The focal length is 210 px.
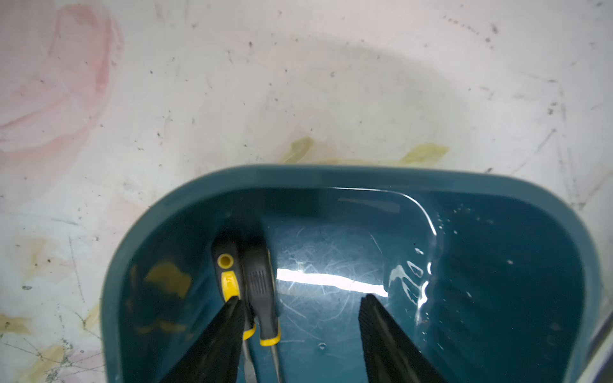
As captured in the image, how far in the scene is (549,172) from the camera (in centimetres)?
13.5

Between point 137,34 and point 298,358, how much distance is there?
20.3 centimetres

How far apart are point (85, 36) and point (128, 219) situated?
0.297 feet

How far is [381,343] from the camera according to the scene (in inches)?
2.95

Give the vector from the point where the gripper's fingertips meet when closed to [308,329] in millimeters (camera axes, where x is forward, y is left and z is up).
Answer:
(48, -4, -39)

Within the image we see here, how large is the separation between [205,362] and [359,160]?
0.109 meters

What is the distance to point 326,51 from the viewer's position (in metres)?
0.115

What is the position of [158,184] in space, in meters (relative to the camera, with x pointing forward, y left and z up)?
(0.123, 0.082, 0.001)

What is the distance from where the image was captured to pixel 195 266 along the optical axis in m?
0.114

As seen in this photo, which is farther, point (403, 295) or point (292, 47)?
point (403, 295)

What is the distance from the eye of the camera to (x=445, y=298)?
13.4 centimetres

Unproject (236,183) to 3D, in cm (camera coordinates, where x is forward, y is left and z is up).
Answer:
(5.8, 1.8, 0.1)

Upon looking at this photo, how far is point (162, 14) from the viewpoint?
10.7 centimetres

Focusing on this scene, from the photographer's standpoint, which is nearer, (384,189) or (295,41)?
(384,189)

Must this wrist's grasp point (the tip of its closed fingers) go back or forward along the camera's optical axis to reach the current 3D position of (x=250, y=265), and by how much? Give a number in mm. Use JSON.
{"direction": "forward", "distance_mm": 20}

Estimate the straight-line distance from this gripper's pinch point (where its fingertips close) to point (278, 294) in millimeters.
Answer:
46

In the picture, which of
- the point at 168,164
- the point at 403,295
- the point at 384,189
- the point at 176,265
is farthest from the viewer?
the point at 403,295

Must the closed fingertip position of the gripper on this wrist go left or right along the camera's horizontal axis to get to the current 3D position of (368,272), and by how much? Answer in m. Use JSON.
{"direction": "right", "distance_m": 0.043}

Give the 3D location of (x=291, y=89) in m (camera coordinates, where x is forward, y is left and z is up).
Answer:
(0.118, 0.006, 0.049)

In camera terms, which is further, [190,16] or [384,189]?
[190,16]

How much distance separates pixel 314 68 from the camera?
0.381ft

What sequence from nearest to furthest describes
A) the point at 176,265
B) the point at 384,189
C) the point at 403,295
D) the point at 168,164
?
1. the point at 384,189
2. the point at 176,265
3. the point at 168,164
4. the point at 403,295

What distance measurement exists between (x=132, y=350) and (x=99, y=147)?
100mm

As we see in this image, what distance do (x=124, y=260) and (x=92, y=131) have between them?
0.313ft

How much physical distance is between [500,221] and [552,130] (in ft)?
0.293

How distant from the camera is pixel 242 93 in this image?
4.59 inches

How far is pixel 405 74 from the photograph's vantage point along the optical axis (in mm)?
119
